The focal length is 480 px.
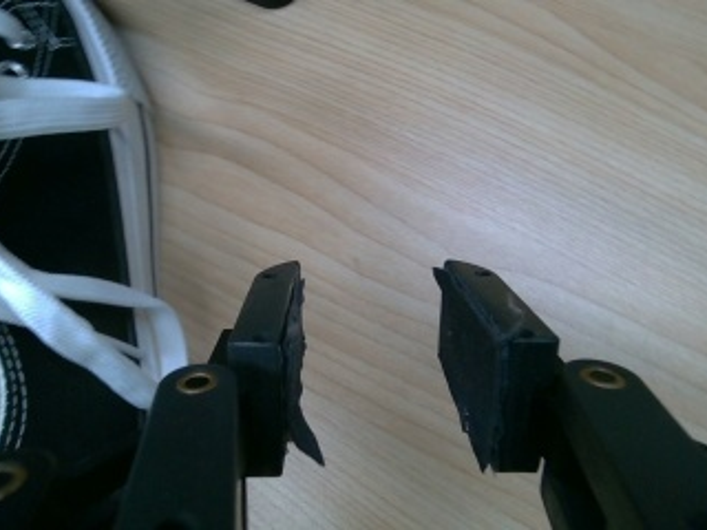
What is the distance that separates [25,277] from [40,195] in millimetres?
50

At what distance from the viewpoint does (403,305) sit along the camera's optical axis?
0.571ft

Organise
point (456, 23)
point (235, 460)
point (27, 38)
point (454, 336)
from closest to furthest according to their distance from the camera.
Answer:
point (235, 460) → point (454, 336) → point (27, 38) → point (456, 23)

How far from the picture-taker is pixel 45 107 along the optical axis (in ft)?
0.420

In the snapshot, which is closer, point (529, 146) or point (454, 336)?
point (454, 336)

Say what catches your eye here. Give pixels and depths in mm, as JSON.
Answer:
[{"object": "sneaker", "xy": [54, 210], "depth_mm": 144}]

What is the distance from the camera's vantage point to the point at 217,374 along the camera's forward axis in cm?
7.1

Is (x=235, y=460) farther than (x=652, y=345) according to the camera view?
No

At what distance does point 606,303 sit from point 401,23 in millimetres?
140

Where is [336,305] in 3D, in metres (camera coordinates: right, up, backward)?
(-0.006, -0.015, -0.176)

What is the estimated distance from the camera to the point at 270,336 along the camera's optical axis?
0.075m

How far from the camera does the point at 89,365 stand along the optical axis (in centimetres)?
11.7

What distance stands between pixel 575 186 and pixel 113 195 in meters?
0.165

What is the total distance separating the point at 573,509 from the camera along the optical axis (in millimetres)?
67

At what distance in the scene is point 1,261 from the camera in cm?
10.3

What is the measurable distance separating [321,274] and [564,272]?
87mm

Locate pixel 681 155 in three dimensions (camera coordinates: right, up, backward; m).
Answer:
(0.121, 0.040, -0.182)

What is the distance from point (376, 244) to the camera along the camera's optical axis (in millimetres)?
181
